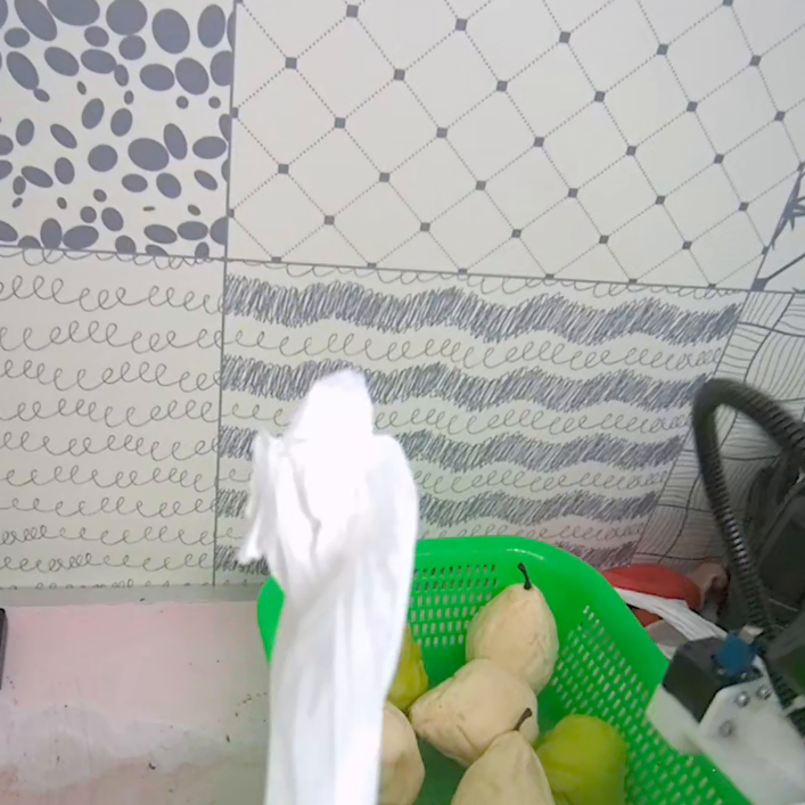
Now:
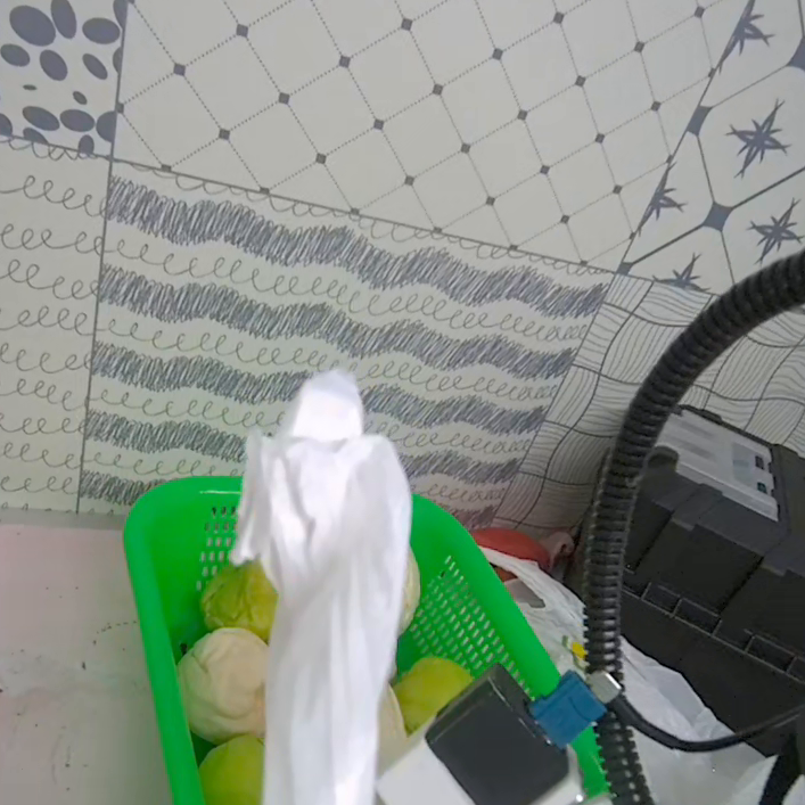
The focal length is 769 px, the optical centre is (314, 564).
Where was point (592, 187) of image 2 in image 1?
[715, 209]
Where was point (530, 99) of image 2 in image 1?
[638, 134]
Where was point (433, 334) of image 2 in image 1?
[553, 378]
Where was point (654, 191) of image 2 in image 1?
[786, 202]
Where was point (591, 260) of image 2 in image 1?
[720, 281]
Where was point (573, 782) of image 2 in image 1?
moved
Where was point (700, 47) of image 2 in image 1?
out of view
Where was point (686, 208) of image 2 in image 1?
out of view
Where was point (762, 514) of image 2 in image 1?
out of view
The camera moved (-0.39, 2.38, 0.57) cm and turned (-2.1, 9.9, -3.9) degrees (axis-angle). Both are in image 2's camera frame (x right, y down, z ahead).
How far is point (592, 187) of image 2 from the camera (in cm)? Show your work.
Match in image 1: (715, 209)
Lens distortion: small, but non-square pixels can throw off triangulation
Estimated depth: about 58.7 cm
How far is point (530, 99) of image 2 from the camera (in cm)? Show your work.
Match in image 1: (638, 134)
Lens distortion: small, but non-square pixels can throw off triangulation
Estimated depth: about 53.4 cm
